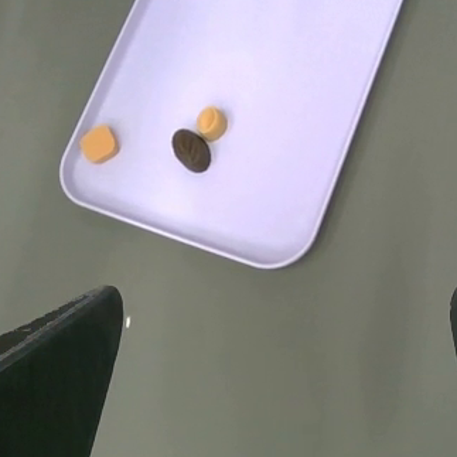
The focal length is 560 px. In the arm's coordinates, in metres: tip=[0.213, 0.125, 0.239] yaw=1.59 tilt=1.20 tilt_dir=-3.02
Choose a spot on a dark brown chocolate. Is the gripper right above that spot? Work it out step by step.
Dark brown chocolate: pixel (190, 149)
Spot straight below the gripper: (370, 358)
Offset right in the image: about -0.127 m
Offset up in the image: about 0.151 m
Image right, in the arm's axes = (cos(yaw), sin(yaw)) = (cos(1.59), sin(1.59)) = (-0.019, 1.000)
Image up, in the arm's axes = (-sin(yaw), cos(yaw)) = (-1.000, -0.019)
Move = offset right * image right + offset up * image up = -0.127 * (-0.019, 1.000) + 0.151 * (-1.000, -0.019) = (-0.149, -0.130) m
Goal = tip + move = (0.213, 0.125) + (-0.149, -0.130) = (0.064, -0.005) m
Distance to move = sqrt((-0.149)^2 + (-0.130)^2) = 0.198 m
Lined up (within 0.02 m)? 0.198 >= 0.02, so no
